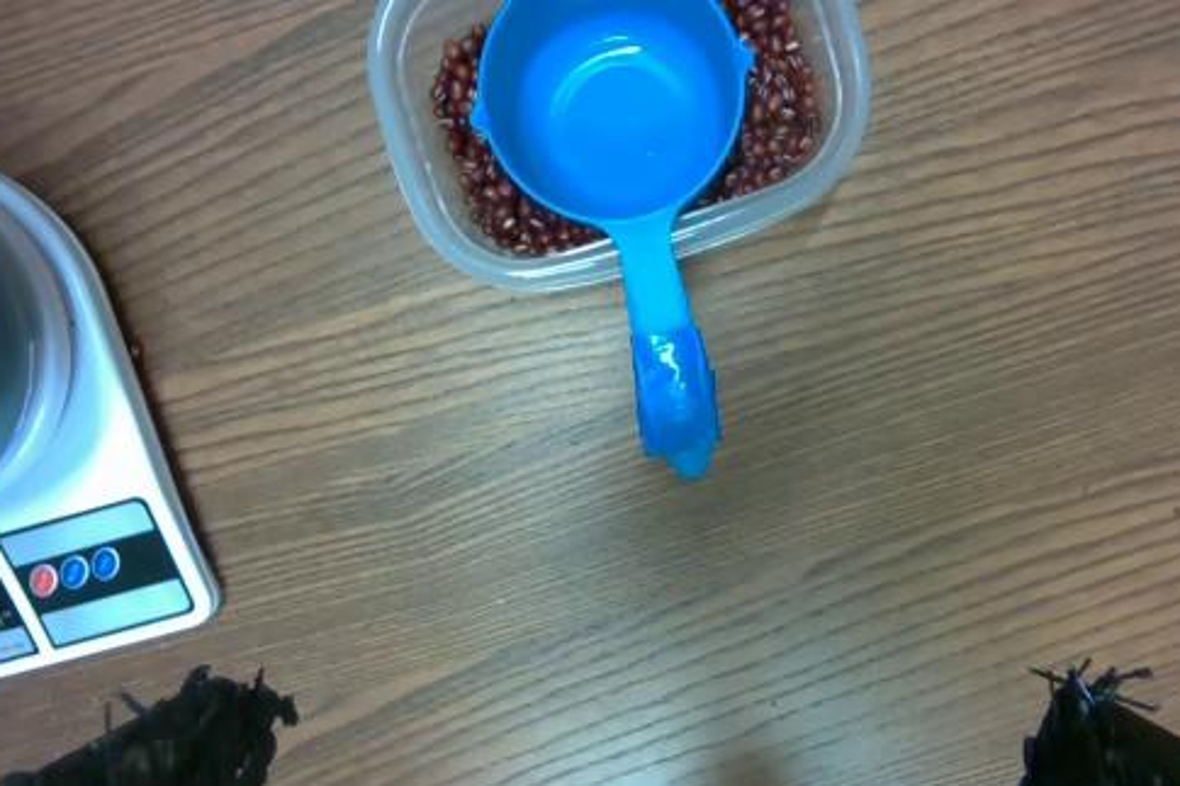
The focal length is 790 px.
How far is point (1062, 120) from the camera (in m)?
0.328
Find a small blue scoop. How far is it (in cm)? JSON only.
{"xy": [614, 74], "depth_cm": 29.2}
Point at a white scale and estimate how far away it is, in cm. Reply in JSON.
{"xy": [59, 573], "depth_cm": 33.6}
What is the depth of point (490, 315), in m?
0.339
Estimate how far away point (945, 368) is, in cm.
34.2
